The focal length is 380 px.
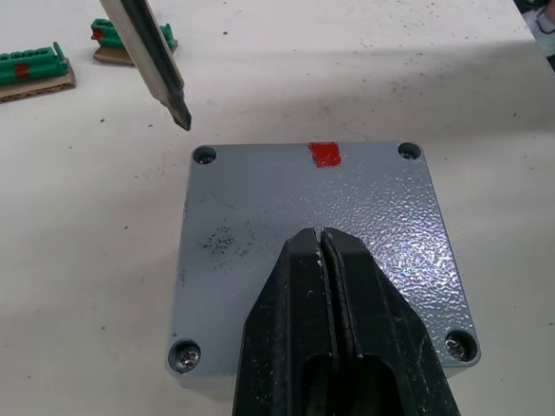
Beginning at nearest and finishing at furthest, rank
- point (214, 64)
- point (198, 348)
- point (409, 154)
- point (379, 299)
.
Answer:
1. point (379, 299)
2. point (198, 348)
3. point (409, 154)
4. point (214, 64)

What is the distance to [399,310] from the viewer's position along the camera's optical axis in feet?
0.216

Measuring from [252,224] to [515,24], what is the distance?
0.264 metres

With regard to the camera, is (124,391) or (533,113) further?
(533,113)

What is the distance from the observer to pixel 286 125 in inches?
7.75

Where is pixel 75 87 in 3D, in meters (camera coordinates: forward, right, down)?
(0.210, -0.114, -0.068)

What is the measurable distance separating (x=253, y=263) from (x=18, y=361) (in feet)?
0.326

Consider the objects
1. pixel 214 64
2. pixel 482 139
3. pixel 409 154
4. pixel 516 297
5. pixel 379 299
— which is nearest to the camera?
pixel 379 299

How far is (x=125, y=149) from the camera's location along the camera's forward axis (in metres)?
0.186

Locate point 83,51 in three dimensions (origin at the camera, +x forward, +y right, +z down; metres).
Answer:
(0.227, -0.119, -0.095)

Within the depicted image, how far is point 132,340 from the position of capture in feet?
0.446

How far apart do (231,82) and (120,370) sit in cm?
15.6

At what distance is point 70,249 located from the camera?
0.509 feet

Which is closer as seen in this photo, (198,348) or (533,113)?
(198,348)

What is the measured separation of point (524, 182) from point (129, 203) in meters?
0.187

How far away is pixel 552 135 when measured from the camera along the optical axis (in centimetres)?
19.7

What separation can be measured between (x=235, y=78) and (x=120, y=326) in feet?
0.479

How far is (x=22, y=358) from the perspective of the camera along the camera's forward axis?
132 millimetres

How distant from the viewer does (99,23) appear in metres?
0.218

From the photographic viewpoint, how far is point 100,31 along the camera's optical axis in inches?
8.48

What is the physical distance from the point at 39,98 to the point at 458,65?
0.246 m

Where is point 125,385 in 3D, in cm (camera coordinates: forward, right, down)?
(12.8, -5.2, 6.1)
